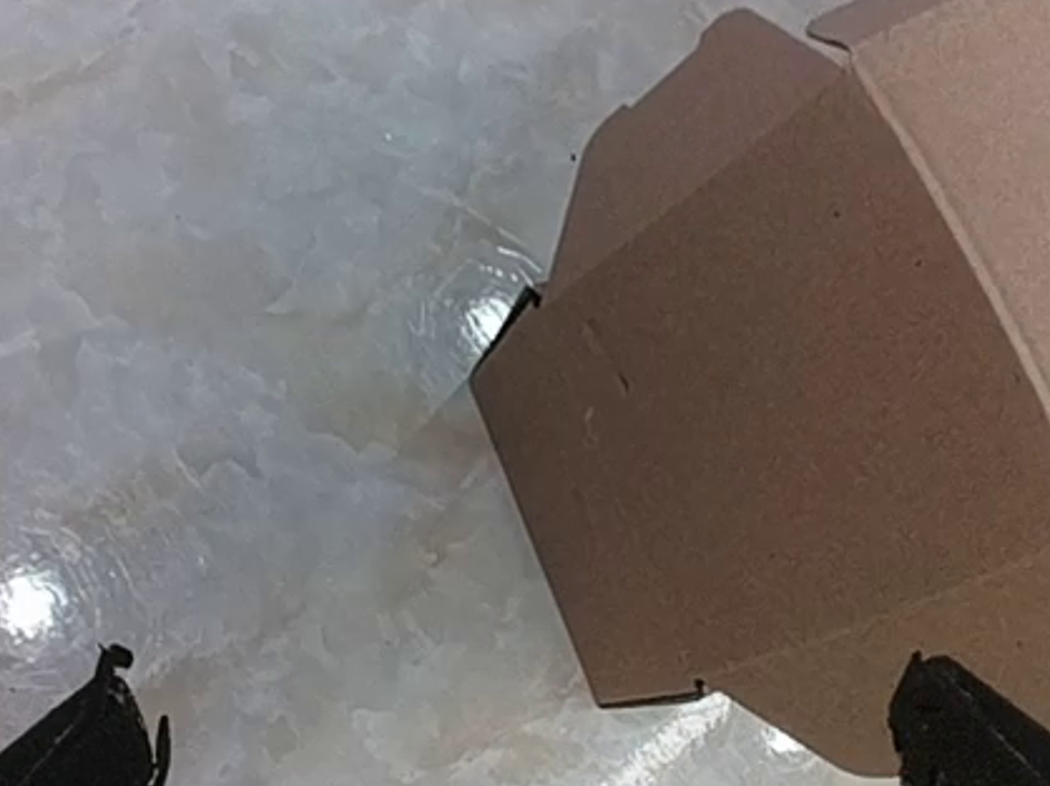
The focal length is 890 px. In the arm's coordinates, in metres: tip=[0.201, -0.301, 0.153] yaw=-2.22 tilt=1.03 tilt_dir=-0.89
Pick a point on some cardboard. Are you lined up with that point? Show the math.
Cardboard: pixel (895, 317)
Where the gripper would land if lowered straight down: (321, 741)
Offset right in the image ≈ 0.077 m
Offset up in the image ≈ 0.069 m
Image right, in the arm's axes = (cos(yaw), sin(yaw)) = (cos(-2.22), sin(-2.22)) = (-0.605, -0.797)
Image up, in the arm's axes = (-sin(yaw), cos(yaw)) = (0.797, -0.605)
Move = offset right · image right + offset up · image up = 0.077 · (-0.605, -0.797) + 0.069 · (0.797, -0.605) = (0.008, -0.103) m
Goal = tip + move = (0.201, -0.301) + (0.008, -0.103) = (0.209, -0.404) m
Length of the move = √(0.008² + (-0.103)²) = 0.103 m
Lined up (within 0.02 m)? 0.103 ≥ 0.02, so no
